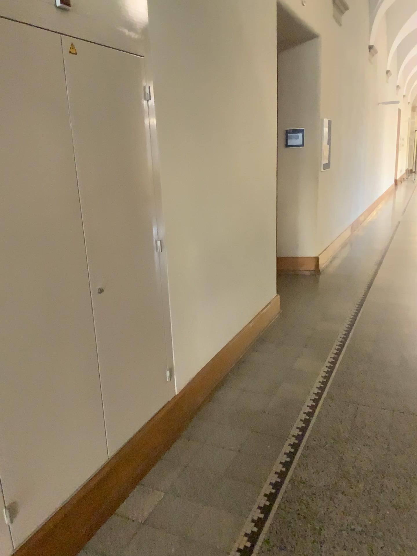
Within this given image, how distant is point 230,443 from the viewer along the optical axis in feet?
8.08

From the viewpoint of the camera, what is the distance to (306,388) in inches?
118

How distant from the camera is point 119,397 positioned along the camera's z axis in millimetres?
2096

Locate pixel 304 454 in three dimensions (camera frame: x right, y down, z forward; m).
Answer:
(0.49, 0.93, 2.36)

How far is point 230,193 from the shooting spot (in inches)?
123

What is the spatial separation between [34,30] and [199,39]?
127cm

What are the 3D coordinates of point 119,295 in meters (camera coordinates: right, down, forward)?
(-0.39, 0.10, 2.03)

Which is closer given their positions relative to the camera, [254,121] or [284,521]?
[284,521]

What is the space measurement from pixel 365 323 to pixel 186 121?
250 centimetres

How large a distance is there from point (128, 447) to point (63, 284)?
91cm

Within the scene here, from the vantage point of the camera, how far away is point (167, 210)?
7.84 ft

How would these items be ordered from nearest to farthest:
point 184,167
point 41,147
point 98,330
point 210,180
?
point 41,147, point 98,330, point 184,167, point 210,180

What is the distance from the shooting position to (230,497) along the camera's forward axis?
81.7 inches

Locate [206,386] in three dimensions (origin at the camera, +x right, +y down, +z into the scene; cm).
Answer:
(-1, 73, 292)

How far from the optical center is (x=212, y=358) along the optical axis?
10.00 feet

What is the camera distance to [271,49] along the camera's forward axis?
11.1ft

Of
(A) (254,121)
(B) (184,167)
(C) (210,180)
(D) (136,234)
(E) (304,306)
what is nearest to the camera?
(D) (136,234)

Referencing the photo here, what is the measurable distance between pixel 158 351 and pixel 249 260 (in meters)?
1.36

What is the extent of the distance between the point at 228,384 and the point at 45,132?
207 centimetres

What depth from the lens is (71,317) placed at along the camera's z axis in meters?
1.77

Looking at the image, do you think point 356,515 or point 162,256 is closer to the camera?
point 356,515

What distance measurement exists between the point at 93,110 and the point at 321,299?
3.45 m
